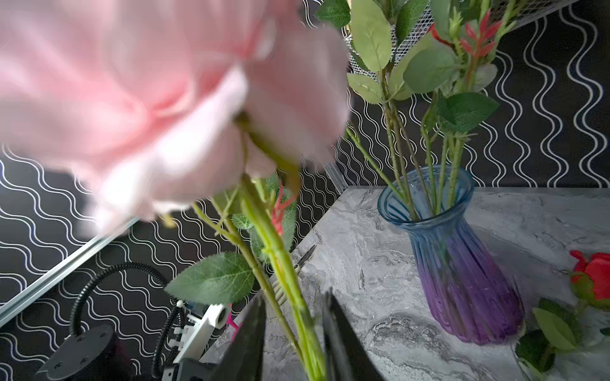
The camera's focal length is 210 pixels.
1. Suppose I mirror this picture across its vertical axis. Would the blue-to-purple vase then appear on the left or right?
left
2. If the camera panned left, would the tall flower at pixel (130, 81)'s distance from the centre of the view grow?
no
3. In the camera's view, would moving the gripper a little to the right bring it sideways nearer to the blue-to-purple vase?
yes
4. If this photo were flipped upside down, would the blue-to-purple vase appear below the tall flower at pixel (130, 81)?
no
